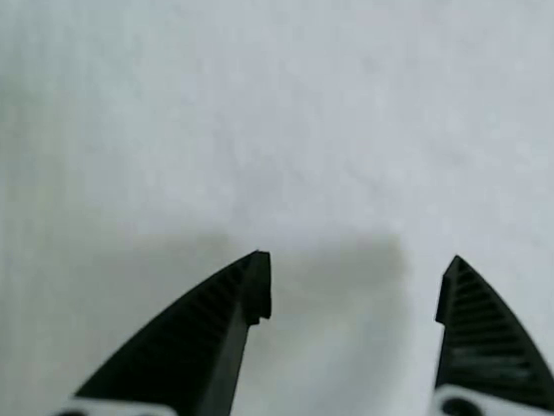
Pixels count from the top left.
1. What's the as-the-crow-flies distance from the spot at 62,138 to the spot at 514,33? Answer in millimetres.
~150 mm.
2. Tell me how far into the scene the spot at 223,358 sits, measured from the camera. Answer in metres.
~0.094 m.
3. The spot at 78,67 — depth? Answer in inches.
~6.0 in.
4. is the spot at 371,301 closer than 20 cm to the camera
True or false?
True.
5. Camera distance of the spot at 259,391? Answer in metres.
~0.137 m.
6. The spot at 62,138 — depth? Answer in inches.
~5.9 in.
